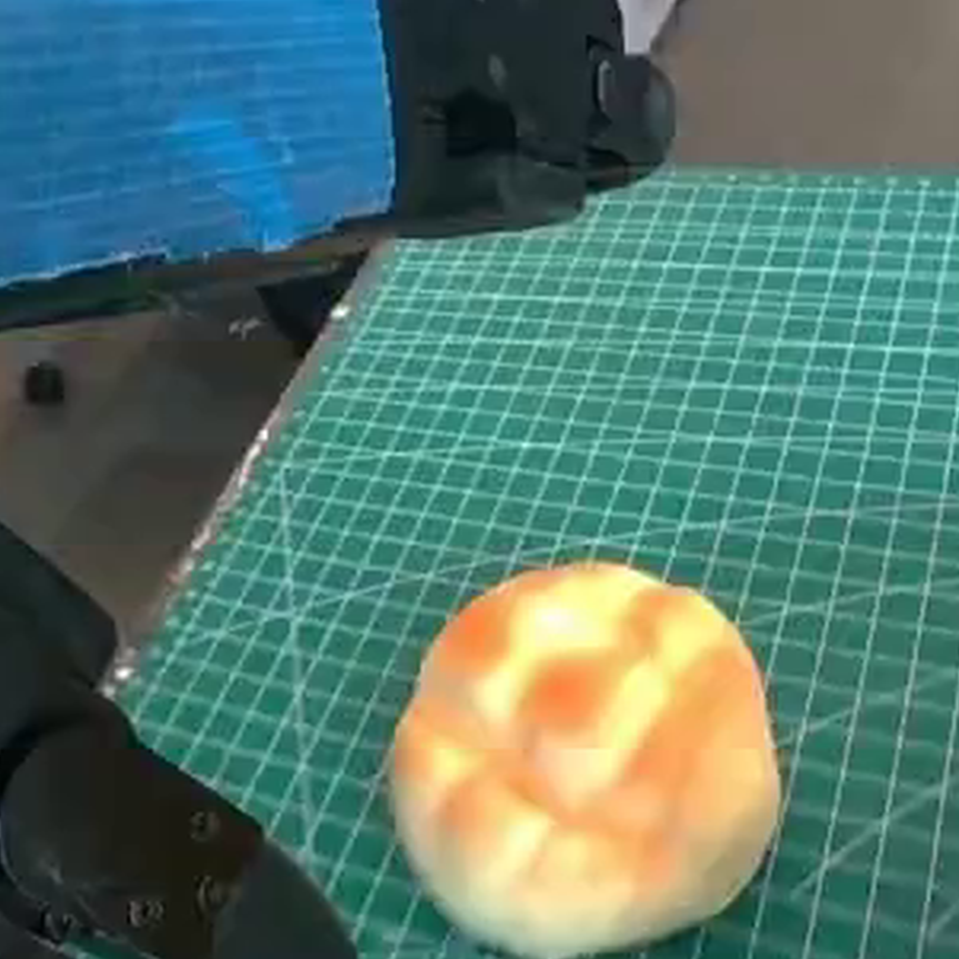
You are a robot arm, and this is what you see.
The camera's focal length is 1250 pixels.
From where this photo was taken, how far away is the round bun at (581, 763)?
22.6 centimetres
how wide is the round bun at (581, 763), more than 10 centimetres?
nope
